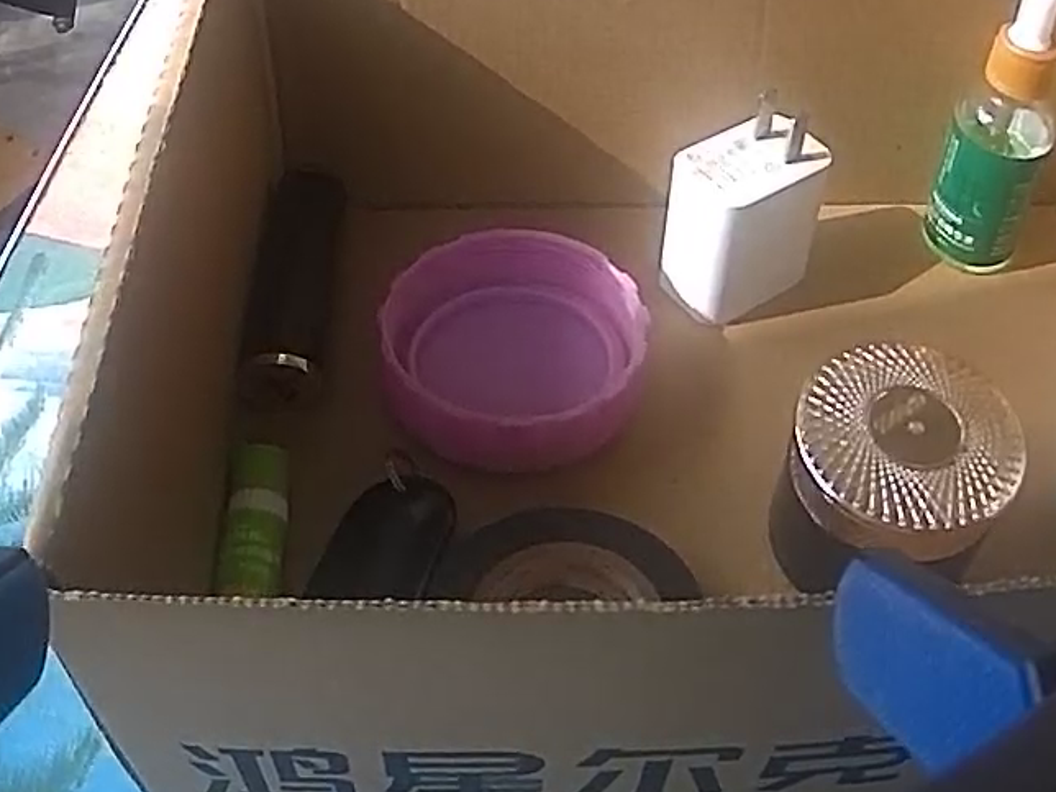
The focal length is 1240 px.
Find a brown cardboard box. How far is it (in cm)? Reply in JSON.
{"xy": [463, 46], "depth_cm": 37.8}
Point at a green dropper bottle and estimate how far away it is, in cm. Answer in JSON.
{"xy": [1001, 128], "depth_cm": 35.3}
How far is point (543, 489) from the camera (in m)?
0.33
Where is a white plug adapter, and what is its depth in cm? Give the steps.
Position in the image: (745, 195)
Edges: (714, 324), (766, 98)
Span in pixels = √((766 - 714)² + (324 - 98)²) = 232 px
Physical span ≈ 7.0 cm
Distance = focal length × physical span / span in pixels = 1240 × 7.0 / 232 = 37.4 cm
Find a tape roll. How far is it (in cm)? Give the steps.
Position in the image: (535, 550)
Edges: (450, 555), (676, 555)
Span in pixels = 676 - 450 = 226 px
Physical span ≈ 5.8 cm
Distance = focal length × physical span / span in pixels = 1240 × 5.8 / 226 = 31.8 cm
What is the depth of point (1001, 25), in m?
0.36
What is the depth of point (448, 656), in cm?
19.3
